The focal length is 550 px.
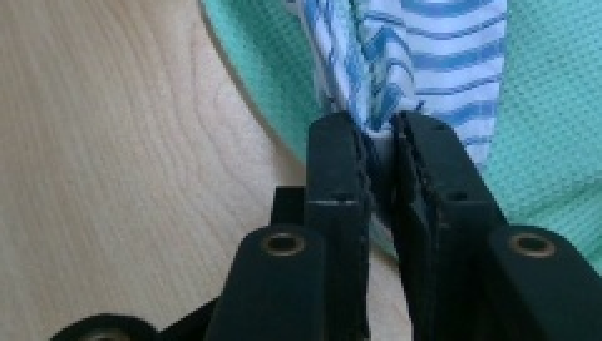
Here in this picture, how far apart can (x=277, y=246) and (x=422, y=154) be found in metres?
0.03

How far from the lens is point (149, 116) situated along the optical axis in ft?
0.46

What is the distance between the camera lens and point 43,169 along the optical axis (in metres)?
0.13

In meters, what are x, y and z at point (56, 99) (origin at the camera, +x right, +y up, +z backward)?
(-0.061, 0.018, -0.139)

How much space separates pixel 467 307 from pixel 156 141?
0.09 metres

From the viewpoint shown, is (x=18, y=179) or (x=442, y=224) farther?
(x=18, y=179)

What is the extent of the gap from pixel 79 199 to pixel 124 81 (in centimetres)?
3.2

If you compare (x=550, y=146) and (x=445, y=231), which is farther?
(x=550, y=146)

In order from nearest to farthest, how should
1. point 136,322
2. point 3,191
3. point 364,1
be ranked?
point 136,322 < point 364,1 < point 3,191

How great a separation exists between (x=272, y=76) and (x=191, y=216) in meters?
0.04

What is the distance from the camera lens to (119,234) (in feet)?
0.43

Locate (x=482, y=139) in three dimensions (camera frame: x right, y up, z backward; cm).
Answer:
(4.4, 0.8, -13.0)

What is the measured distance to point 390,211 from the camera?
0.10 meters

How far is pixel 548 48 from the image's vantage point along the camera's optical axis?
0.14 meters

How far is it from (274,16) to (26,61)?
0.212 ft

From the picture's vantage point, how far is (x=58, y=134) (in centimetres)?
13.7

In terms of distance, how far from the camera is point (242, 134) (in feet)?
0.47

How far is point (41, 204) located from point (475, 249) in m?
0.10

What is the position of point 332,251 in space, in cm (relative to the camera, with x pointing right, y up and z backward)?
(0.4, -1.1, -7.6)

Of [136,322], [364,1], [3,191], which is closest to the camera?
[136,322]

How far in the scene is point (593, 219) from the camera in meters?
0.14

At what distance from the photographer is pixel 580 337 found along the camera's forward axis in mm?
54

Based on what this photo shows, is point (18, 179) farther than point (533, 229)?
Yes
